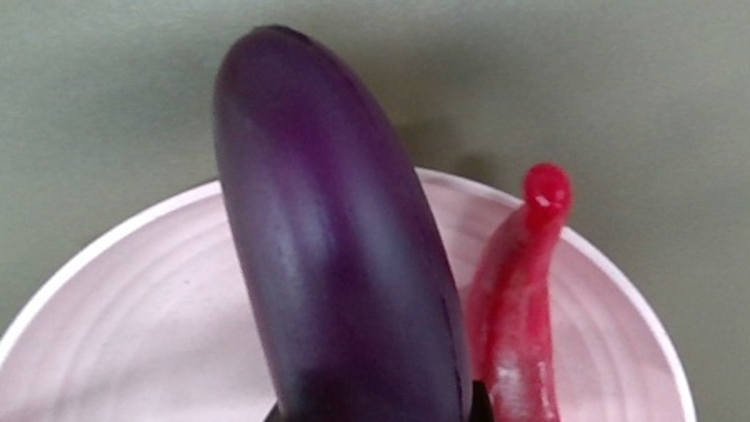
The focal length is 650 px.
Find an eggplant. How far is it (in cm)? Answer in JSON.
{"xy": [349, 281], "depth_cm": 10.1}
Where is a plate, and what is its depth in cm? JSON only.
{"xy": [130, 364], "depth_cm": 17.3}
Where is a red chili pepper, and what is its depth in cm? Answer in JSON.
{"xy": [509, 312], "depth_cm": 15.7}
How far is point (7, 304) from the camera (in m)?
0.18
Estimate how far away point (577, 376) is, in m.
0.18
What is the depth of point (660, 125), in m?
0.18
